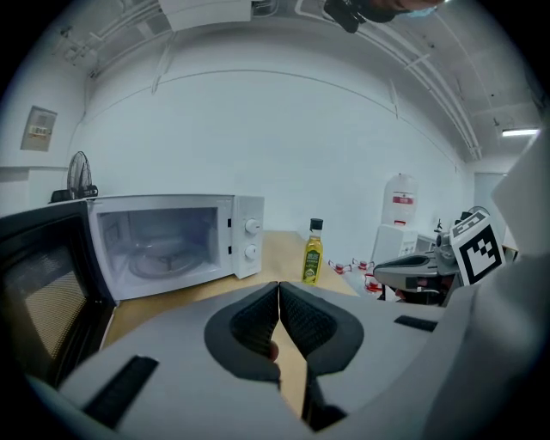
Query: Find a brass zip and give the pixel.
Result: No brass zip in view.
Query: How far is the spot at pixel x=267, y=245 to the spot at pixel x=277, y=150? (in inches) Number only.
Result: 26.8
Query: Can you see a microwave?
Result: Yes.
